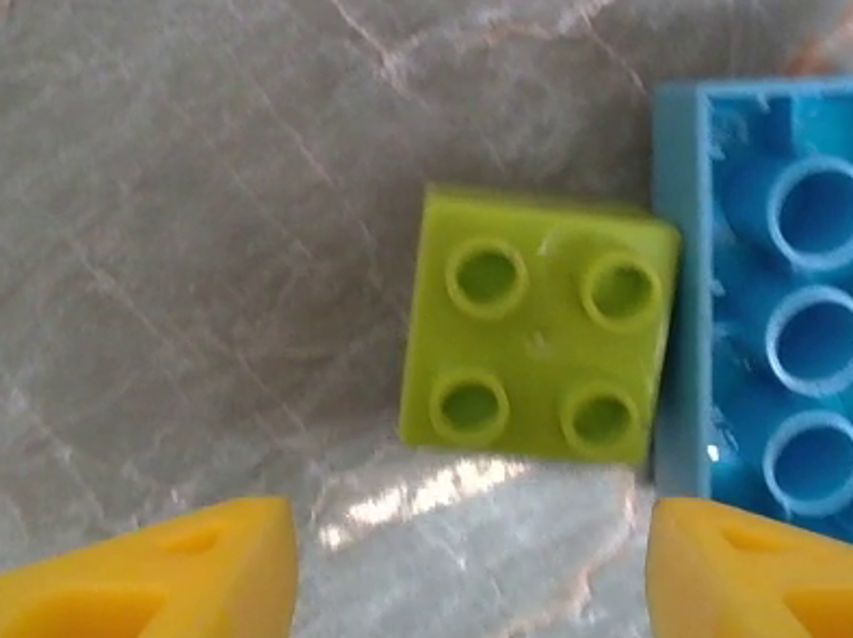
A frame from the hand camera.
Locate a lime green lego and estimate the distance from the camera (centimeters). <540, 323>, 10.4 centimeters
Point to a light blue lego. <817, 329>
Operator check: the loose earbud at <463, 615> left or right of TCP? not in this picture
